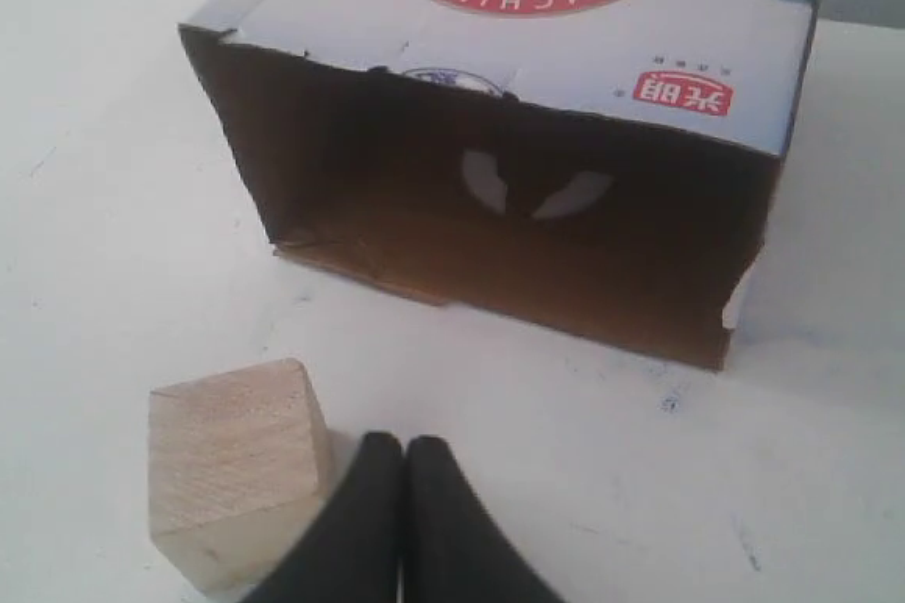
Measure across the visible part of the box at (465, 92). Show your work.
True size ≈ 23.2 cm
Edge pixels: (182, 31), (781, 161)
Size in the image = sqrt((781 - 182)^2 + (161 - 31)^2) = 613 px
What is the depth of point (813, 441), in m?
0.322
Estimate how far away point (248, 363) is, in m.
0.378
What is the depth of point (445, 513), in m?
0.091
